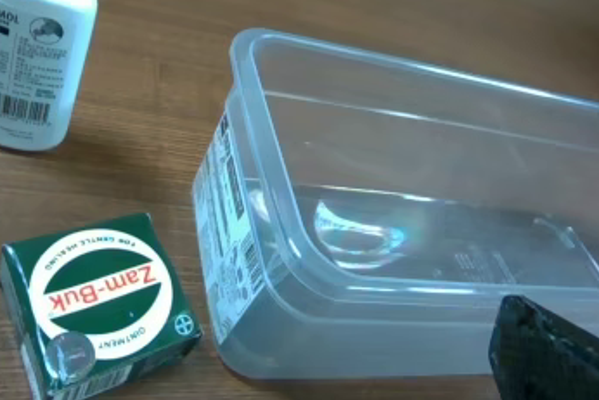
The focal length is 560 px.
In comparison with the container at (418, 189), is the box at (103, 316) positioned left or right in the photo? Answer: Left.
With respect to the bottle, where is the container at (418, 189) in depth from the camera: farther or closer? Answer: Farther.
To place the container at (418, 189) at the bottle, which direction across the image would it travel, left or right? Answer: Left.
Down or up in the picture: which way must the box at (103, 316) go to end up at the container at (418, 189)? Answer: Up.
Look at the container at (418, 189). Is the box at (103, 316) farther from the camera than that, or closer? Answer: Closer.
